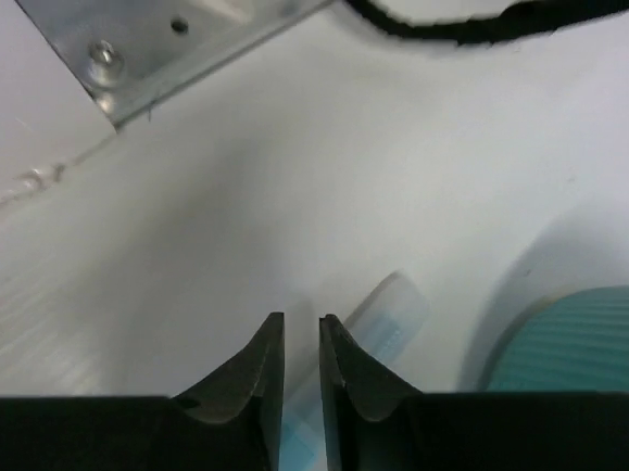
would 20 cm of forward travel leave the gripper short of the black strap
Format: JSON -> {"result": false}
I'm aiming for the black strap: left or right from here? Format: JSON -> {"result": "right"}
